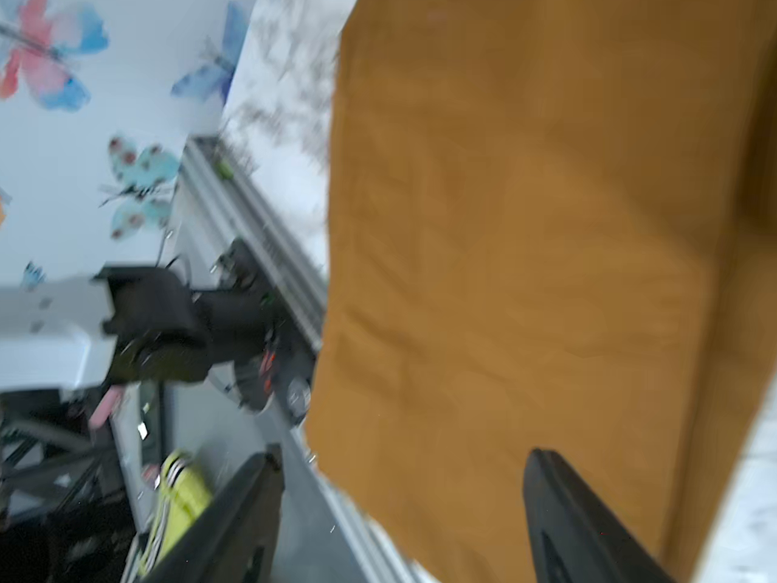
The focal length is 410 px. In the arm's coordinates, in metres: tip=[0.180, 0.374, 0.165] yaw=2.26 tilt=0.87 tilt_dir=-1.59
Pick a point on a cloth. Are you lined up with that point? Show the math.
Cloth: at (617, 59)
Spot straight below the gripper: (585, 380)
Gap right in the picture ≈ 0.020 m
Gap up in the picture ≈ 0.129 m
Picture right, in the arm's axes = (cos(yaw), sin(yaw)) = (cos(2.26), sin(2.26)) = (-0.636, 0.772)
Picture up, in the arm's axes = (-sin(yaw), cos(yaw)) = (-0.772, -0.636)
Move = gap right · picture right + gap up · picture up = 0.020 · (-0.636, 0.772) + 0.129 · (-0.772, -0.636) = (-0.112, -0.067) m
Goal = tip + move = (0.180, 0.374) + (-0.112, -0.067) = (0.068, 0.307) m
Length of the move = √((-0.112)² + (-0.067)²) = 0.131 m
Lined up (within 0.02 m)? 0.131 ≥ 0.02, so no
